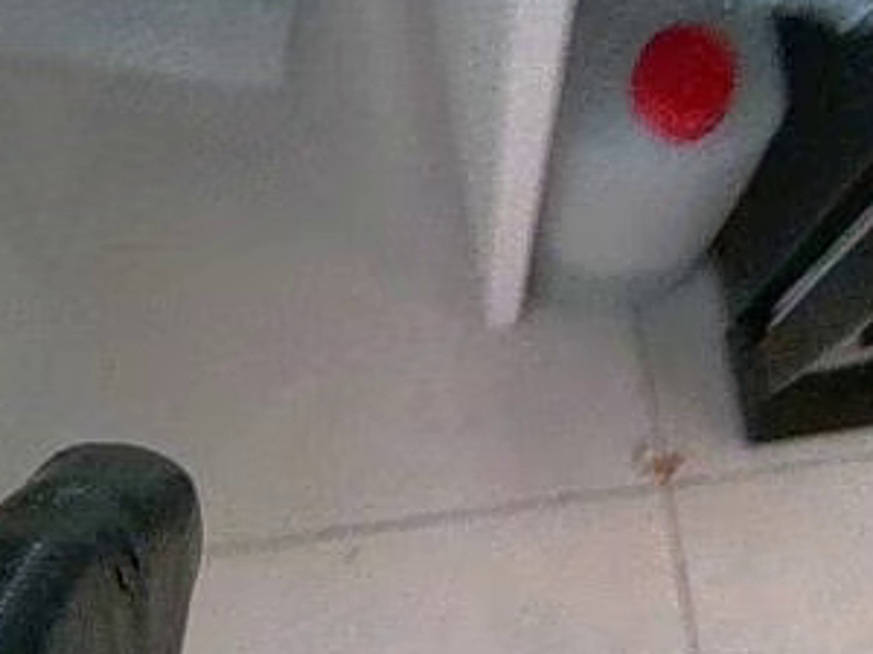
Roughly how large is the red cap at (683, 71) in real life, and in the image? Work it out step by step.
True size ≈ 4.6 cm
Opposite edges: (683, 24), (683, 143)
Apparent size = 143 − 24 = 119 px
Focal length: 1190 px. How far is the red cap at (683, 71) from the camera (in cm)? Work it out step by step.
Depth = focal length × true size ÷ apparent size = 1190 × 4.6 ÷ 119 = 46.0 cm
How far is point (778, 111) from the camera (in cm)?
49.5
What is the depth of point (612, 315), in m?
0.69
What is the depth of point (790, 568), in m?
0.67
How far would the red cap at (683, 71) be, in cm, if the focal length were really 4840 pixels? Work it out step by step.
Depth = focal length × true size ÷ apparent size = 4840 × 4.6 ÷ 119 = 187.1 cm
